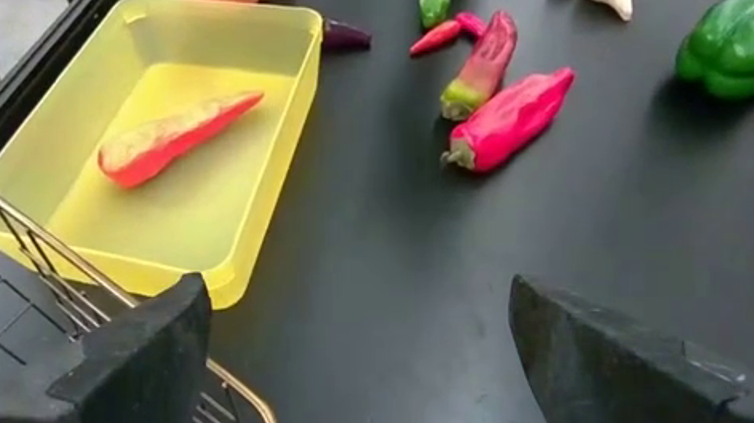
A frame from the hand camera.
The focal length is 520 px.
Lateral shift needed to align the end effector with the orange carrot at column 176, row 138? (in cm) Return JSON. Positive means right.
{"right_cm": -12.0}
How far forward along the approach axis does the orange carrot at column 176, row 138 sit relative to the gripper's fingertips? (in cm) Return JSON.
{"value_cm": 30.1}
